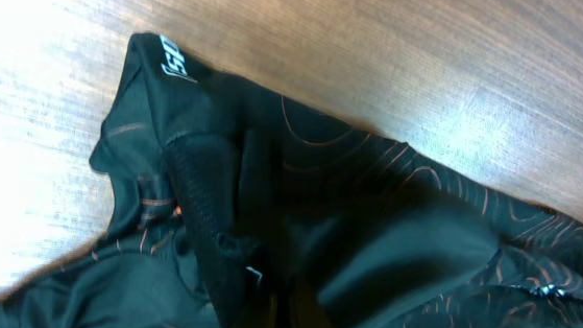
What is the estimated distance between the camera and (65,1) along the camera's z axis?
0.483 feet

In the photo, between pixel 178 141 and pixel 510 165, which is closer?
pixel 178 141

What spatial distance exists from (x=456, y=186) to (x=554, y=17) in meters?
0.126

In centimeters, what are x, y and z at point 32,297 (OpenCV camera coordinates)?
(-14.6, 7.5, 18.5)

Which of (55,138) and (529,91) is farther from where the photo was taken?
(529,91)

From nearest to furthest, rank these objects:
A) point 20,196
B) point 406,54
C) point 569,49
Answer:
point 20,196
point 406,54
point 569,49

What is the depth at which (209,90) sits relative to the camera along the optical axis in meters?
0.172

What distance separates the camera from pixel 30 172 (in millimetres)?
169

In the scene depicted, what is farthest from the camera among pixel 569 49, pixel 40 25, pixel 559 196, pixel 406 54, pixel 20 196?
pixel 559 196

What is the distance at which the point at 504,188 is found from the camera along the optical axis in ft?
0.895

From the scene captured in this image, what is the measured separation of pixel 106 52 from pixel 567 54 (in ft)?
0.961

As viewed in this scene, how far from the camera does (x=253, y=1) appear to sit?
0.169m

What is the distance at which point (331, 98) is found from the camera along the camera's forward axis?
0.657ft

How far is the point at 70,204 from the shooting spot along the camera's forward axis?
0.181 m

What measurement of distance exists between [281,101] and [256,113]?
0.016 meters

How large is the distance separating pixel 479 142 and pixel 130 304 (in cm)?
25.7

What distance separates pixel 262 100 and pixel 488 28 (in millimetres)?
150

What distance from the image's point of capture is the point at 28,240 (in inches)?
7.15

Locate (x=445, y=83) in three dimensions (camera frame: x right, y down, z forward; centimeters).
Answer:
(9.9, -5.2, 21.9)

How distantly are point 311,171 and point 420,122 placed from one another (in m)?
0.083

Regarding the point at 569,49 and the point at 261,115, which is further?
the point at 569,49

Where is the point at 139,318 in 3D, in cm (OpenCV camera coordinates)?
(-9.3, 9.4, 20.2)

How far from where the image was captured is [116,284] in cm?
19.3
